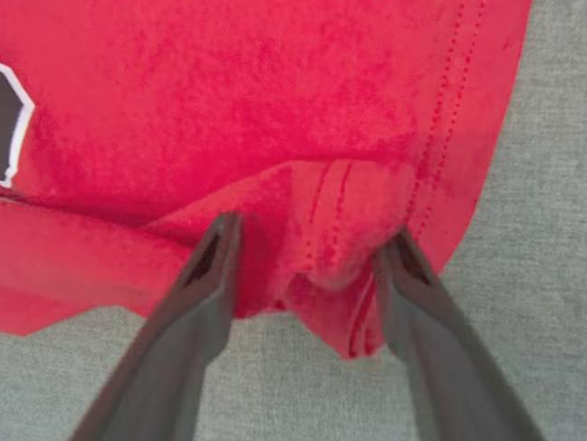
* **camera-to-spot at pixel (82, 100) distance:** 13.9 centimeters.
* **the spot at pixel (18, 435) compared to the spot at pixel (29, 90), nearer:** The spot at pixel (29, 90).
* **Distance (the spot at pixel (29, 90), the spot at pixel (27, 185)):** 3.1 centimeters.
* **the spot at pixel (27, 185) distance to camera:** 14.7 centimeters.
